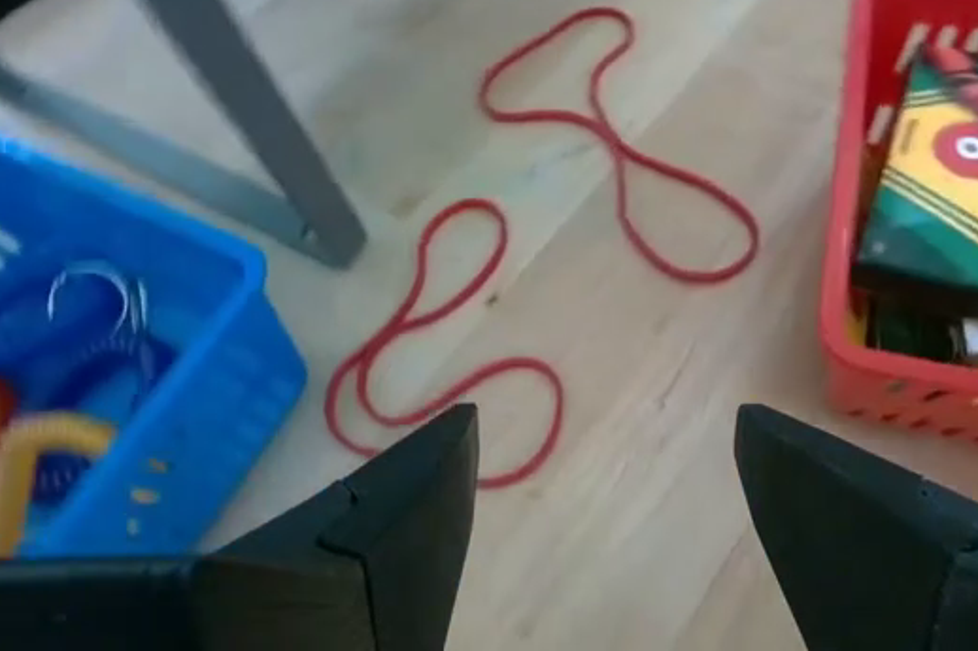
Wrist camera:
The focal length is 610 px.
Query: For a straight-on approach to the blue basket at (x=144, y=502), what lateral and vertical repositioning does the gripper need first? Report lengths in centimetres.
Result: Left 10.3 cm / down 3.1 cm.
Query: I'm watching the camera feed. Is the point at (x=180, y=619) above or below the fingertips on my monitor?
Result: Below.
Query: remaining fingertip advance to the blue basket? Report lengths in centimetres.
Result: Approx. 1.8 cm.
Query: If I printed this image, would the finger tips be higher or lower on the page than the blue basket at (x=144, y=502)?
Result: Higher.
